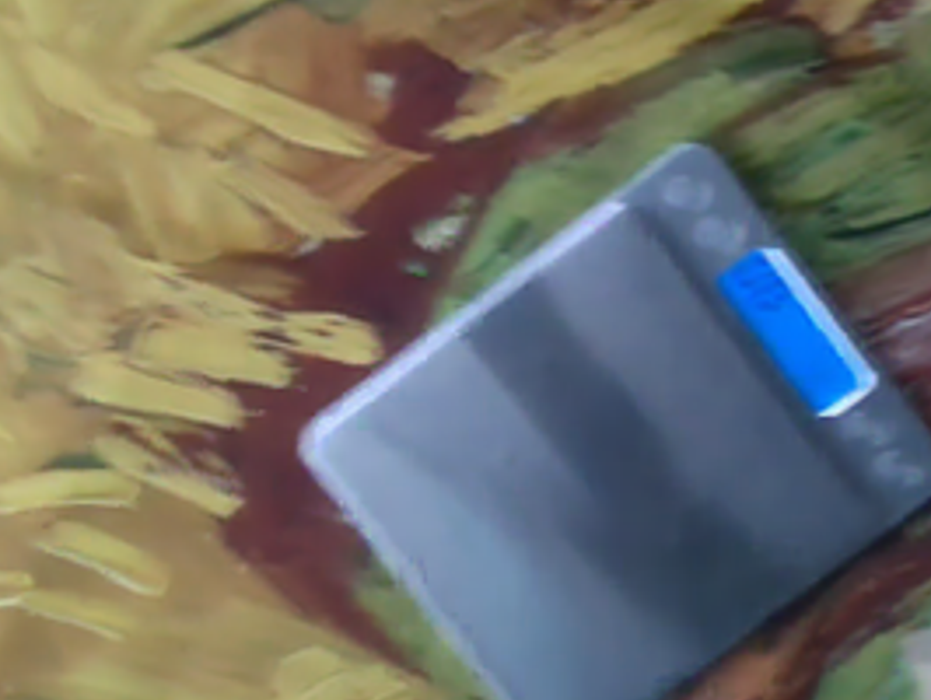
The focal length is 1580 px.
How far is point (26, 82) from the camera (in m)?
0.39
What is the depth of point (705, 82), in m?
0.39
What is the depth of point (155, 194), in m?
0.39
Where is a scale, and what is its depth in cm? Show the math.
Position in the image: (621, 456)
Edge pixels: (425, 607), (827, 304)
Size in pixels = √((827 - 425)² + (607 - 304)²) = 503 px
True size ≈ 12.3 cm
Distance = focal length × true size / size in pixels = 1580 × 12.3 / 503 = 38.6 cm
